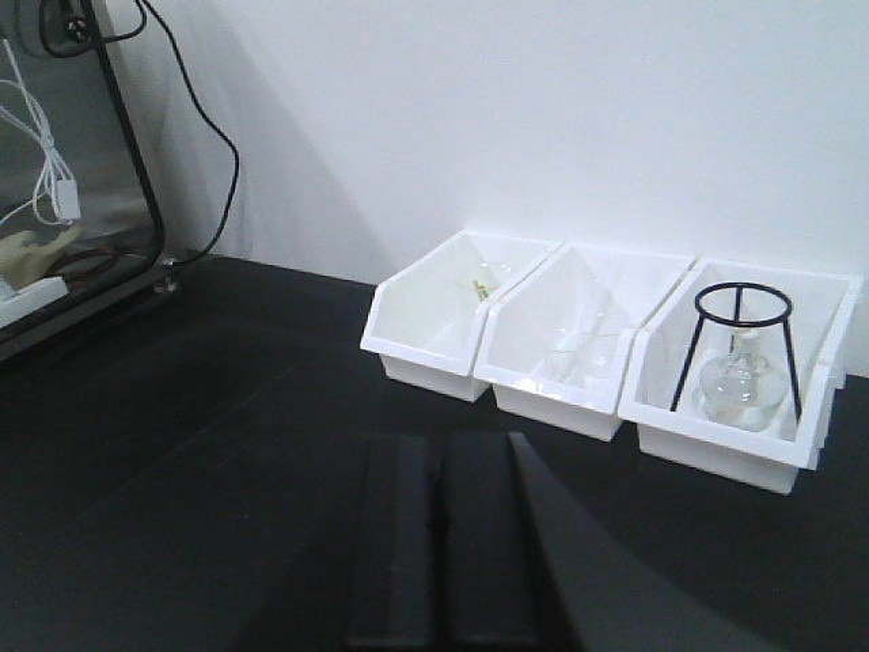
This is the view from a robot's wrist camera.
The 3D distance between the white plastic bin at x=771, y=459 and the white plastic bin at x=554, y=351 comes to 11.9in.
